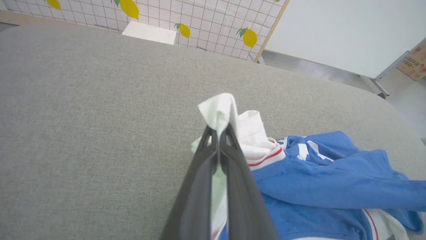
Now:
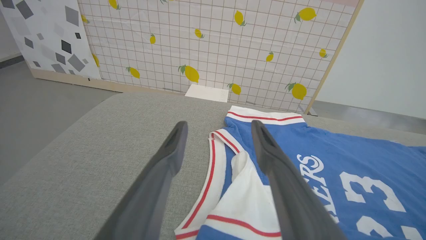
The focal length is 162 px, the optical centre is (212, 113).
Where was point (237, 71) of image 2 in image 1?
[185, 9]
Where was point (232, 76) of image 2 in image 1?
[179, 14]
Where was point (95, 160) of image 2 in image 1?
out of view
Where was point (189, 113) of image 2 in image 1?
[106, 50]
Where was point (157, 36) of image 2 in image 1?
out of view
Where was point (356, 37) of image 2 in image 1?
out of view
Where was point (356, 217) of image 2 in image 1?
hidden
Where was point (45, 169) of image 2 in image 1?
out of view
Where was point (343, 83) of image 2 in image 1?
[293, 33]
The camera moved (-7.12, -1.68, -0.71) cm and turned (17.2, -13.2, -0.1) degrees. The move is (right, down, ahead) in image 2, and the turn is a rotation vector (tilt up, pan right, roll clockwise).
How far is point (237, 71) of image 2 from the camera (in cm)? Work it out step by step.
In image 1: (185, 9)
Lens distortion: small
Without the rotation = (185, 9) rotated by (-17.2, 13.2, 0.1) degrees = (224, 69)
Parallax in x = 224 - 237 = -13 px
Pixels from centre = 224 - 212 = 12 px
Depth = (focal length · move right - pixels from centre · move ahead) / parallax = (162 · (-7.12) - 12 · (-0.71)) / (-13) = (-1153.44 - (-8.52)) / (-13) = -1144.92 / (-13) = 88.1 cm
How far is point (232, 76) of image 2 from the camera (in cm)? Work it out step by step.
In image 1: (179, 14)
Lens distortion: small
Without the rotation = (179, 14) rotated by (-17.2, 13.2, 0.1) degrees = (219, 73)
Parallax in x = 219 - 232 = -13 px
Pixels from centre = 219 - 212 = 7 px
Depth = (focal length · move right - pixels from centre · move ahead) / parallax = (162 · (-7.12) - 7 · (-0.71)) / (-13) = (-1153.44 - (-4.97)) / (-13) = -1148.47 / (-13) = 88.3 cm
